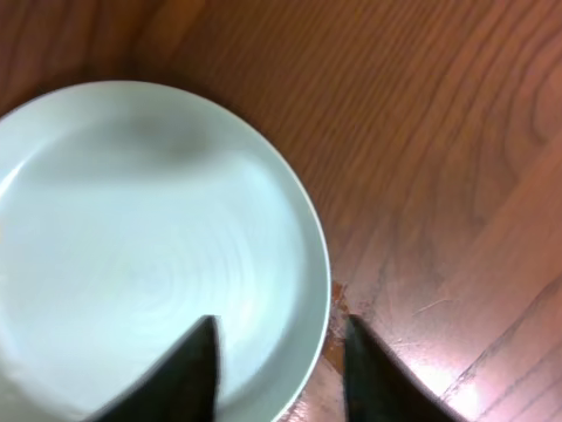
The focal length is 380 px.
1. What's the 3D distance the surface at 117,229 to the surface at 86,389?
3.4 inches.
2. I want to know how far the surface at 86,389 is from the camera.
7.6 inches.
3. Would you say the surface at 481,348 sits under 3.3 inches away from the camera? Yes or no?
No.
4. If you measured straight from the surface at 240,26 to the surface at 481,348 with a ruler, what would you get?
8.0 inches.
5. what is distance between the surface at 525,158 and the surface at 519,56
2.0 inches.
6. Let me know the depth of the surface at 519,56.
7.3 inches.
7. In this picture, how far from the camera is the surface at 117,229?
7.3 inches.
